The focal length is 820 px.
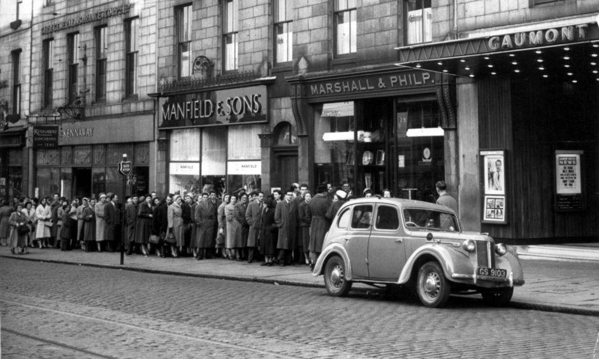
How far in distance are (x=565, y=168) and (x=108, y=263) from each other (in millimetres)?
13070

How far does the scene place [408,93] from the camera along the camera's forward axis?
22.5 meters

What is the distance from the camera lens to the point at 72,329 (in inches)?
445

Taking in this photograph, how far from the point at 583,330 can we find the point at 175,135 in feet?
71.2

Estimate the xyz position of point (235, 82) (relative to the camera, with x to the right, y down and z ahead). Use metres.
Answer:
(-2.16, -3.27, 27.64)

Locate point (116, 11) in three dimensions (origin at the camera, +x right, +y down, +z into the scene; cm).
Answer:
(-741, -684, 3331)

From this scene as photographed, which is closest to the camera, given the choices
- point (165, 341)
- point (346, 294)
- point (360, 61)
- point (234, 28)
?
point (165, 341)

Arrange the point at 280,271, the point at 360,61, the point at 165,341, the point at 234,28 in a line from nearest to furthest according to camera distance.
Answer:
the point at 165,341, the point at 280,271, the point at 360,61, the point at 234,28

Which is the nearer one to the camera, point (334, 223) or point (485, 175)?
point (334, 223)

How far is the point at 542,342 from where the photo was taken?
33.0 feet

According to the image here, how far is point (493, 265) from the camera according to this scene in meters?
13.4

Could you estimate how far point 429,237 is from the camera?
13.6 metres

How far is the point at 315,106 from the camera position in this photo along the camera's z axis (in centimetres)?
2542

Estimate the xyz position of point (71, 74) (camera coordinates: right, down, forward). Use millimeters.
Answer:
(-10092, -4644, 36375)

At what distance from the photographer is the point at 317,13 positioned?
82.3ft

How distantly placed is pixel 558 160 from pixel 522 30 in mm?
4828

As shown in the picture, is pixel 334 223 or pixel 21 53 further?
pixel 21 53

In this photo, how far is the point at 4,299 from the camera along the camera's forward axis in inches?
592

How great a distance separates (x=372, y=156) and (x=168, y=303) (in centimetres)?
1094

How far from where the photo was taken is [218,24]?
1132 inches

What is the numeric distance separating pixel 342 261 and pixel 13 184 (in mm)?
28894

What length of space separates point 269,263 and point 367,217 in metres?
7.47
